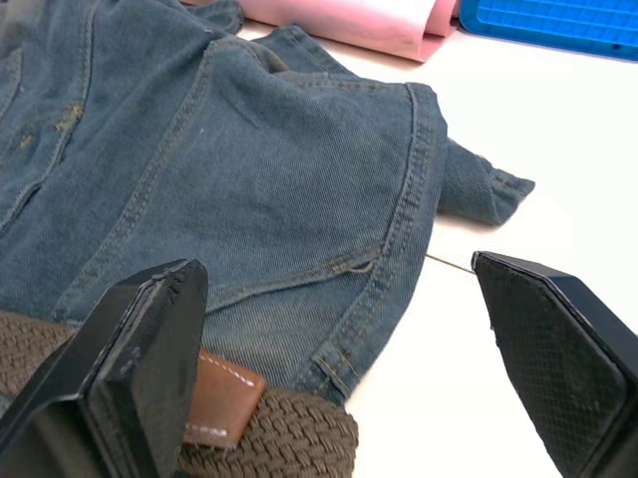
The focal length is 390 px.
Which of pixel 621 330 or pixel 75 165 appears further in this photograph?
pixel 75 165

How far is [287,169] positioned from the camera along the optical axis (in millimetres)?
223

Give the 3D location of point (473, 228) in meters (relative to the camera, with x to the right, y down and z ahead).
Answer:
(0.093, -0.004, 0.235)

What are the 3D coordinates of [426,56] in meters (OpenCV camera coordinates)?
(0.097, -0.163, 0.353)

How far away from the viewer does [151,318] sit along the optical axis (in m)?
0.066

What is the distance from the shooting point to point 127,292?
0.070 meters

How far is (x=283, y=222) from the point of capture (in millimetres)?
215

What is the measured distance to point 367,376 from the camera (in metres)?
0.192

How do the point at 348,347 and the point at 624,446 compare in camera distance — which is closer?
the point at 624,446

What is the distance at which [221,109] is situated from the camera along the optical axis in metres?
0.254

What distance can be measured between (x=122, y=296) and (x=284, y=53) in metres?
0.307

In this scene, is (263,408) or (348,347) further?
(348,347)

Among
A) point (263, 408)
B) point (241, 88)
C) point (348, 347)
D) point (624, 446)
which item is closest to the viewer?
point (624, 446)

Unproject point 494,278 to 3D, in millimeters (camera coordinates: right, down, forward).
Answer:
(42, 10, 92)

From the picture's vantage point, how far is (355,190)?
216 millimetres

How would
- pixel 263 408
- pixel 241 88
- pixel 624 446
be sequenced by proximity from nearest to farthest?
pixel 624 446 < pixel 263 408 < pixel 241 88

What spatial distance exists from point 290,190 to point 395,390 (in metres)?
0.117

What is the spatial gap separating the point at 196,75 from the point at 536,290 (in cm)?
25.4

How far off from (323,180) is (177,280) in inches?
5.82

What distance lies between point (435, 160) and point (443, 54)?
187 millimetres

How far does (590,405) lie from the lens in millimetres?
61

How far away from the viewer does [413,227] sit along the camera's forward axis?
8.28 inches

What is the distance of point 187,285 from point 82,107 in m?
0.248
